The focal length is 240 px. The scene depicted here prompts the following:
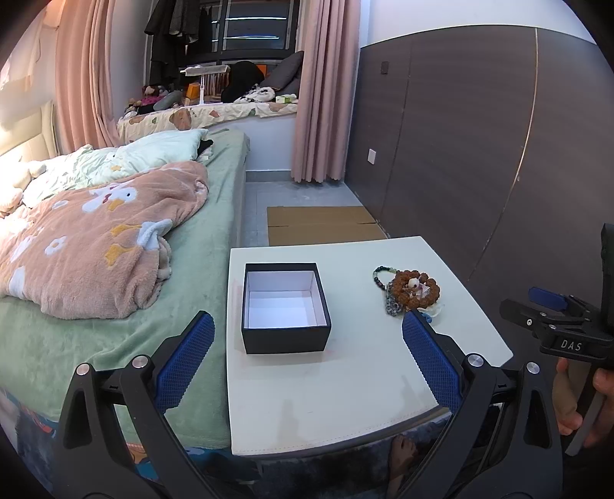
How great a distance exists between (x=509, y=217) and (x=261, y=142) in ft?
5.57

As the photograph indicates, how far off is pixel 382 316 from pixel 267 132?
67.09 inches

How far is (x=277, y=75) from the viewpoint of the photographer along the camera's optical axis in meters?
1.66

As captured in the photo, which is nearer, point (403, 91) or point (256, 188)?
point (403, 91)

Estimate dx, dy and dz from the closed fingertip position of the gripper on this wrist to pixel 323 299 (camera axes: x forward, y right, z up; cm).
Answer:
(16.7, 2.2, -3.4)

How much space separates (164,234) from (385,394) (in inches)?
19.26

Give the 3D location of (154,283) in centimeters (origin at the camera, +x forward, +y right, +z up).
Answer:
(32.9, -25.4, -6.1)

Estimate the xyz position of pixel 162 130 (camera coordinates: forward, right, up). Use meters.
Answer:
(1.423, -1.130, 0.903)

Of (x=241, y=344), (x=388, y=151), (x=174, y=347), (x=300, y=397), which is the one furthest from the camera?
(x=388, y=151)

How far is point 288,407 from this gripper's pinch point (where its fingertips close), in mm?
181

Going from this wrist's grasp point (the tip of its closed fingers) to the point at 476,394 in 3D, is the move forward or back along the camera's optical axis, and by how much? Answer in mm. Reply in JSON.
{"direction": "back", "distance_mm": 85}

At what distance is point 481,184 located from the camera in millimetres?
652

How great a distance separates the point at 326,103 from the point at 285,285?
154.1 cm

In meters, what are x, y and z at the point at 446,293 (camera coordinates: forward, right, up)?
(0.390, 0.268, -0.091)

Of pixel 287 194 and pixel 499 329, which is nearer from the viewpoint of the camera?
pixel 499 329

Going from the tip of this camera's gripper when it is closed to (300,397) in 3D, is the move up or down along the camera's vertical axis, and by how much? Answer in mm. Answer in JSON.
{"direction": "down", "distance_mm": 144}

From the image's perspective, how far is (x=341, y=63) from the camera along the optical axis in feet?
4.35

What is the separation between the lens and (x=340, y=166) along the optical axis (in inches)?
71.78

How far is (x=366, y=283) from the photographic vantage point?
0.41 meters

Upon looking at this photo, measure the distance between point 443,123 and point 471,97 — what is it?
0.656 ft

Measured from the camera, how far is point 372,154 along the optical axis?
1452mm

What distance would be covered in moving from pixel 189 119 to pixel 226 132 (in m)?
0.38

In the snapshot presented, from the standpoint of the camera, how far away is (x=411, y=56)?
0.84 metres

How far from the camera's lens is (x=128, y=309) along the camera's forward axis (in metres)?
0.29

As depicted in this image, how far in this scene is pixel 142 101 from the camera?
5.219ft

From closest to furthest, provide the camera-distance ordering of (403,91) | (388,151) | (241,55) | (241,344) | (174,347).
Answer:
(174,347)
(241,344)
(403,91)
(388,151)
(241,55)

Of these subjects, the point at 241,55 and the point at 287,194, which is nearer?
the point at 287,194
